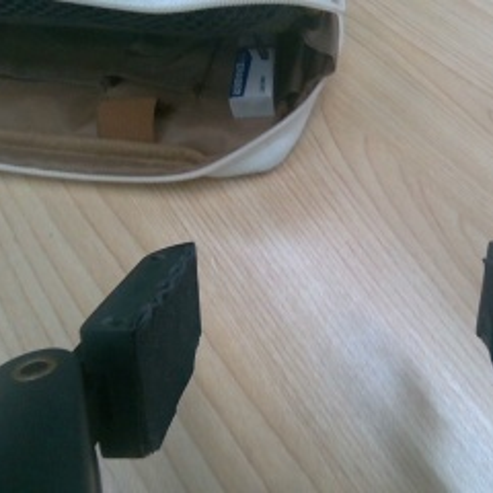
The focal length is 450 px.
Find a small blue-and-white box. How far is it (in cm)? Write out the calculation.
Location: (253, 81)
Opposite edges: (233, 83), (272, 83)
Size in the image = 272 - 233 = 39 px
Actual size ≈ 1.7 cm
Depth = focal length · actual size / size in the image = 450 · 1.7 / 39 = 19.6 cm
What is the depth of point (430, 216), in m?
0.172
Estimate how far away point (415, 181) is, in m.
0.179
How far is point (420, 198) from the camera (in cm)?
17.6
